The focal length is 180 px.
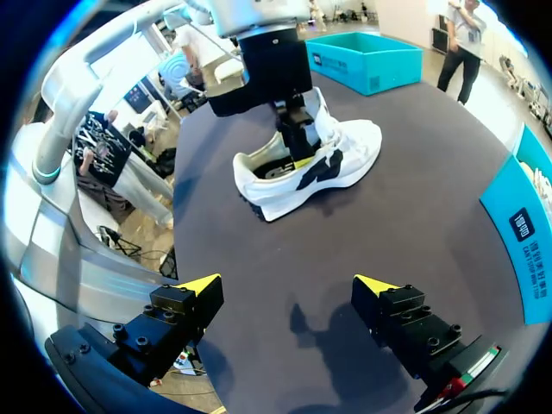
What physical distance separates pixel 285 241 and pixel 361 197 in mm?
154

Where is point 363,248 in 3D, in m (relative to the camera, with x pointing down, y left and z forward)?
(0.057, -0.117, 0.260)

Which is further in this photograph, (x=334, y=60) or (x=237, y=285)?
(x=334, y=60)

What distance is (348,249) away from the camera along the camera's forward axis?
26.7 centimetres

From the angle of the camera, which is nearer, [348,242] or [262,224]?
[348,242]

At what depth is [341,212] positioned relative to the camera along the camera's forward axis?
0.973 feet

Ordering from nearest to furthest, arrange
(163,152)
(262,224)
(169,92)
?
(262,224), (163,152), (169,92)

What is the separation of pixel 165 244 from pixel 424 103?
6.802ft

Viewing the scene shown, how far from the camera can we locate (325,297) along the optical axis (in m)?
0.24

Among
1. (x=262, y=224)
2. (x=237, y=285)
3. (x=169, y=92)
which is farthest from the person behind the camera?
(x=169, y=92)

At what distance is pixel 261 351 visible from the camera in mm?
229

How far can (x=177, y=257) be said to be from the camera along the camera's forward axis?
36.1cm

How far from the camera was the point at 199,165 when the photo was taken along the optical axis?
48.4cm

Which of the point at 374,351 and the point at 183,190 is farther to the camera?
the point at 183,190

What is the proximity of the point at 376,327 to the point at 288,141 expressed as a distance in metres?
0.23

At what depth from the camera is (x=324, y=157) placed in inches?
10.58

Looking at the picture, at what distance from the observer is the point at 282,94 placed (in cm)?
15.9

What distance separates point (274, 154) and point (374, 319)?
11.16 inches

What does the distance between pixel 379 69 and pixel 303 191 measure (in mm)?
439

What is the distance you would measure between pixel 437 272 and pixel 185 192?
0.60 metres

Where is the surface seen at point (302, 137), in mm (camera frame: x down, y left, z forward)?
(-97, -19, 222)

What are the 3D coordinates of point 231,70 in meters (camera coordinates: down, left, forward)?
(-1.406, 0.560, 1.329)

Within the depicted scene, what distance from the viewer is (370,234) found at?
26.6cm
